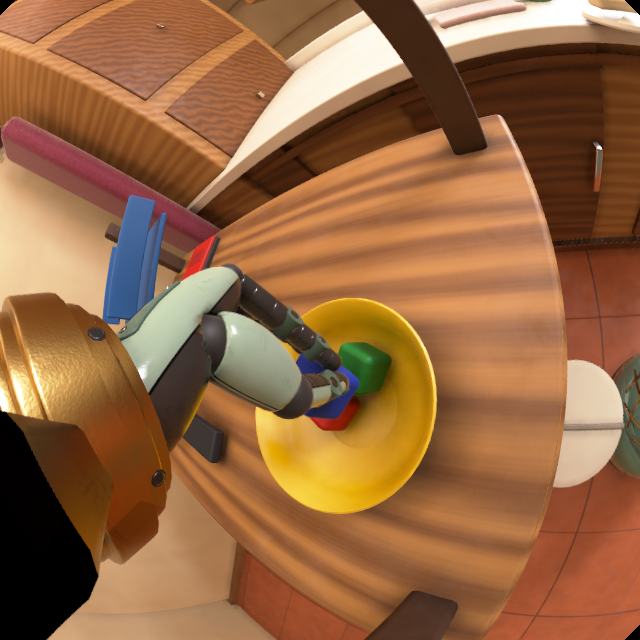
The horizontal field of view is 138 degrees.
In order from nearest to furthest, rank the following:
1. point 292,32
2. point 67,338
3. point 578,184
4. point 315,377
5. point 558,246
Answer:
1. point 67,338
2. point 315,377
3. point 578,184
4. point 558,246
5. point 292,32

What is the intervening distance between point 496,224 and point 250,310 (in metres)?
0.22

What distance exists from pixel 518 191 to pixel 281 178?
0.78 m

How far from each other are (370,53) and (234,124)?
54.7 centimetres

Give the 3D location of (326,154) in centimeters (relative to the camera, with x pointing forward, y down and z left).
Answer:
(69.6, -49.8, -2.0)

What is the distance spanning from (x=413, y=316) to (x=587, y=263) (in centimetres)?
106.4

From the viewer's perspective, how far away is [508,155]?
7.79 inches

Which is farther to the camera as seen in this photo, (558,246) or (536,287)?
(558,246)

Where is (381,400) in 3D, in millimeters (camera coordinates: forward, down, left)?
(210, 67, -51)

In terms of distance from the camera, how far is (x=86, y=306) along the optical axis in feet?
2.64

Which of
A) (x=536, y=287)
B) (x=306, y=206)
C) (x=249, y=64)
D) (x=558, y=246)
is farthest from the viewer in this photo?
(x=249, y=64)

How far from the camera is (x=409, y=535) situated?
153 mm

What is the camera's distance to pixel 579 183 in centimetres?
43.5

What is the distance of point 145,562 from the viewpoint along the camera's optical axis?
769 millimetres

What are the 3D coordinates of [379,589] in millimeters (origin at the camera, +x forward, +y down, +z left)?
(140, 231, -51)

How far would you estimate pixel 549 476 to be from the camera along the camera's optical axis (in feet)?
0.36

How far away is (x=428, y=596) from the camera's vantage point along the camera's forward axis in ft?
0.37

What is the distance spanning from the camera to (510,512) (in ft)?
0.38

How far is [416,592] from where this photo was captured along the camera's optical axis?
0.395 ft

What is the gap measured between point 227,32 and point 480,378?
1563mm

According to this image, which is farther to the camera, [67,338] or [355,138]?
[355,138]

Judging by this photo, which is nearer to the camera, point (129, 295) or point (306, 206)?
point (129, 295)

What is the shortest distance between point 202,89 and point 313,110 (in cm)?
57.2
